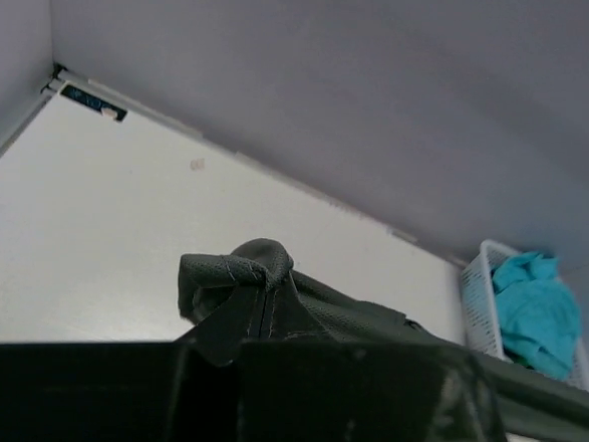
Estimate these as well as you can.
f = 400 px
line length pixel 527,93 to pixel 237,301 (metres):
0.670
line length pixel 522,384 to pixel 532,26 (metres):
0.522
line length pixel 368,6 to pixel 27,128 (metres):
0.558
